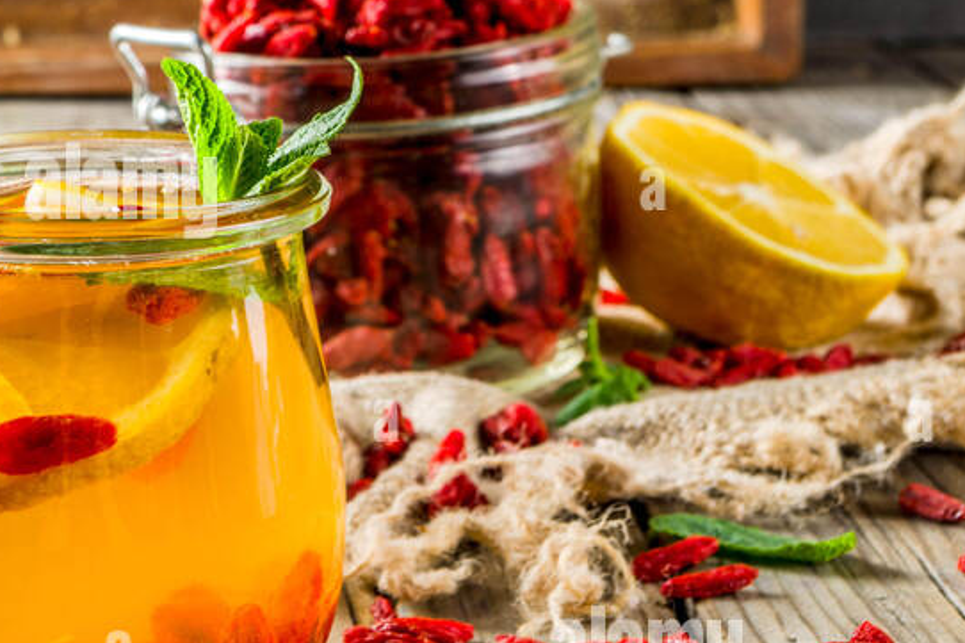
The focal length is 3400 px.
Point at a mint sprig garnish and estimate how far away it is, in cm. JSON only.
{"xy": [250, 143], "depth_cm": 47.6}
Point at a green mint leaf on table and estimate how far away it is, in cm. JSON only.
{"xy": [755, 538], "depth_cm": 56.6}
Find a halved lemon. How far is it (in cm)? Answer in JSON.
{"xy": [736, 236], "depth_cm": 64.9}
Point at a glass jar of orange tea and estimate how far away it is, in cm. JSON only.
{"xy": [81, 462], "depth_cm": 46.4}
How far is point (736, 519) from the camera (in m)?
0.580
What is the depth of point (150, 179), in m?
0.499
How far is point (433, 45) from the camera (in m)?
0.619
